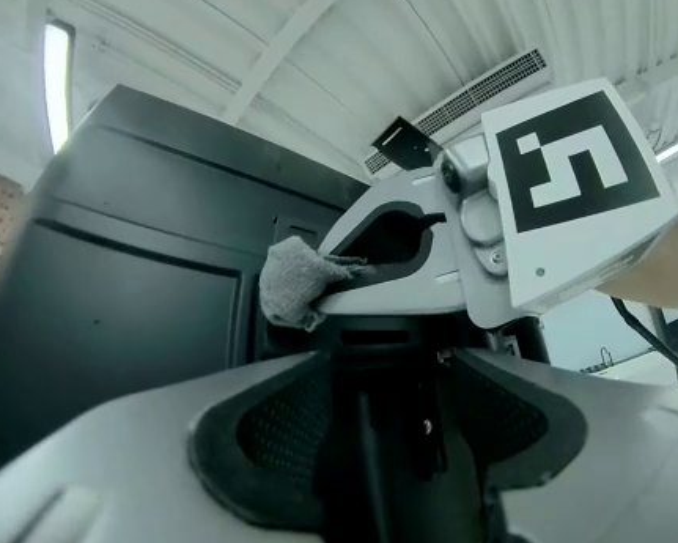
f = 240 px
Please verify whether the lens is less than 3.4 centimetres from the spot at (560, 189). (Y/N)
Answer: N
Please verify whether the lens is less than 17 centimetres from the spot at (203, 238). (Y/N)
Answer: N
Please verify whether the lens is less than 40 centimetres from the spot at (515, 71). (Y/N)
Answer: N
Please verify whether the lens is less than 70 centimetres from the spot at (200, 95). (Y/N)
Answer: N
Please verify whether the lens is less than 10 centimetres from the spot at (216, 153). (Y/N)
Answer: N
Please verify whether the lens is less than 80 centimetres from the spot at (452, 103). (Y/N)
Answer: N
